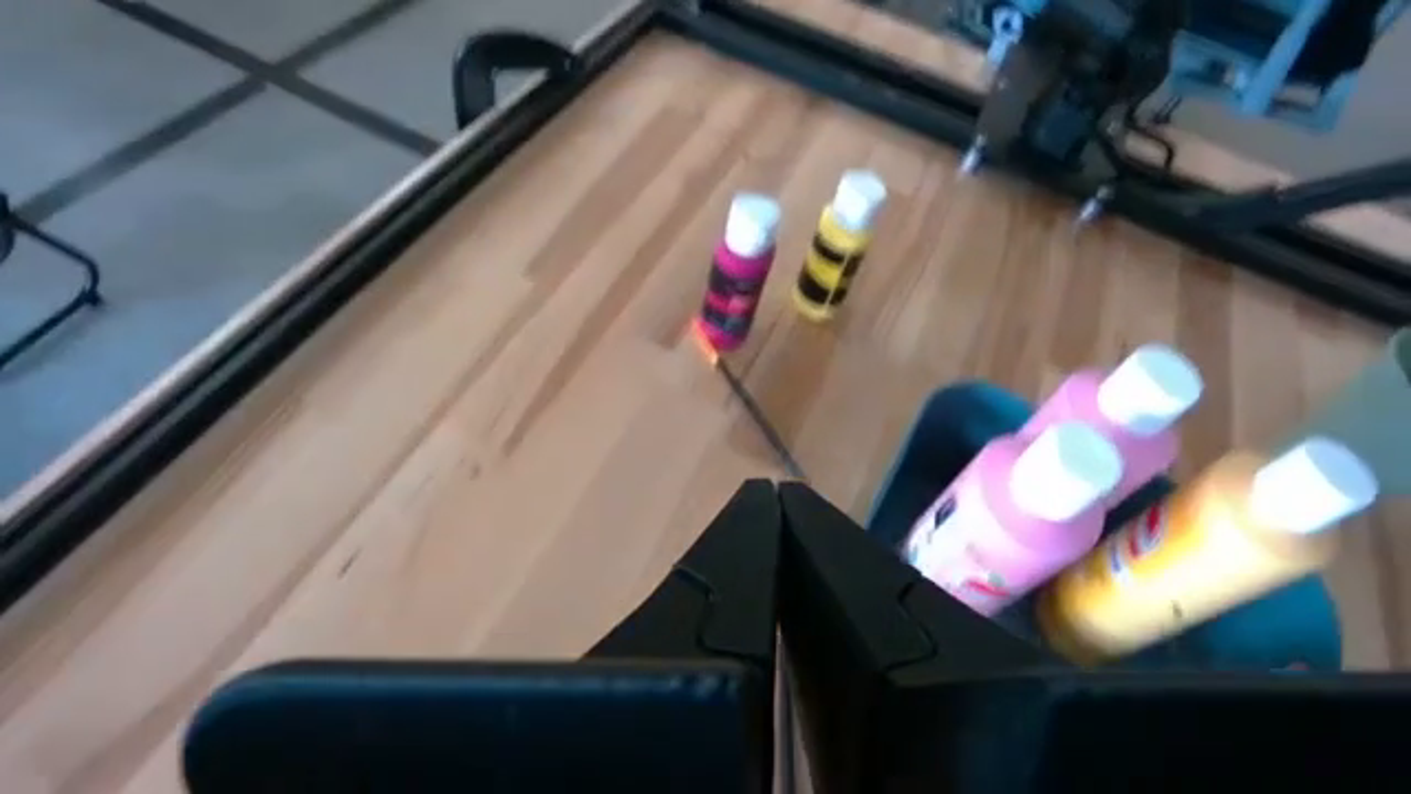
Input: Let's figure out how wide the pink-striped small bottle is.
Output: Just about 0.031 metres.
